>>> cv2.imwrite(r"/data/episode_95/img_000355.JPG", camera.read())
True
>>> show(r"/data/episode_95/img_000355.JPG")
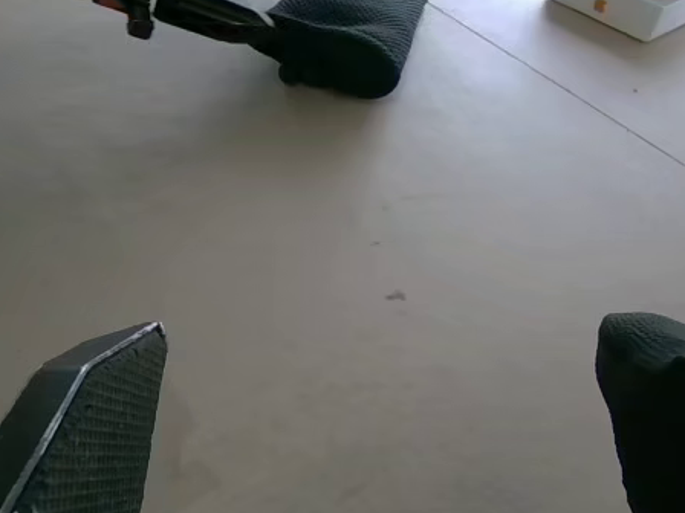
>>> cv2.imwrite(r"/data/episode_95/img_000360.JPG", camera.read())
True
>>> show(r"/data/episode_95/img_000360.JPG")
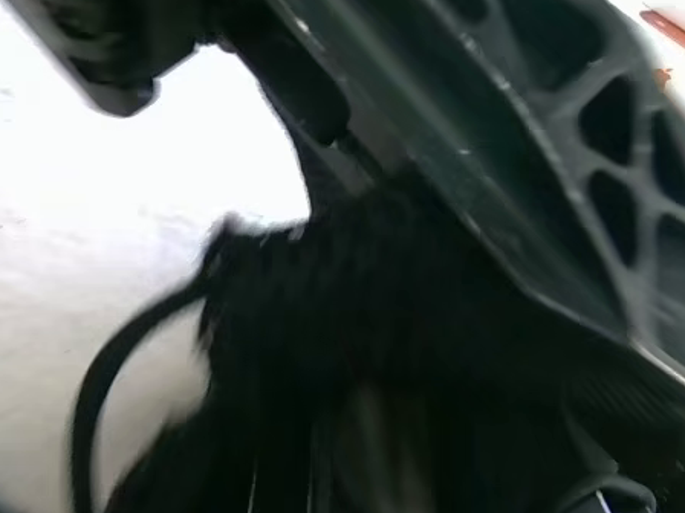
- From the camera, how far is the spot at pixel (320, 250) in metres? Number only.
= 0.066
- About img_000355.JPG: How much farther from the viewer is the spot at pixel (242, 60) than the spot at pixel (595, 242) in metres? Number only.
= 0.108
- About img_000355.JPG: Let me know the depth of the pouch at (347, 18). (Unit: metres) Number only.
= 0.399
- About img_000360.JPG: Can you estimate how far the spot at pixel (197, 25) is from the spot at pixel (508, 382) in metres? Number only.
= 0.056
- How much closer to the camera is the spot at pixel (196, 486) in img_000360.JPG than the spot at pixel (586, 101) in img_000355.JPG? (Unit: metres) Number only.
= 0.333
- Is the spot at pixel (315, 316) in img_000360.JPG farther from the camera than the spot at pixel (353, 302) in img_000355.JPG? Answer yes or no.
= no
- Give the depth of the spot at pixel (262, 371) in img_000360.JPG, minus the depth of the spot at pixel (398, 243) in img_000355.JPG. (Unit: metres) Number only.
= -0.227
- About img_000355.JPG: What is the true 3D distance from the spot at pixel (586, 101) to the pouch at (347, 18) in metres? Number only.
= 0.161
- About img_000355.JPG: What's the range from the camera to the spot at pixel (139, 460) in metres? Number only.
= 0.084
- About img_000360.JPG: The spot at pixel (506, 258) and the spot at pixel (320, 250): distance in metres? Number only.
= 0.019
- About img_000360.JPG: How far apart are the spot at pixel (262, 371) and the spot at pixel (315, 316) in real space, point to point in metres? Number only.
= 0.010
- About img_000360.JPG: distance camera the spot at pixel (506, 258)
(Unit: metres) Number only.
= 0.062
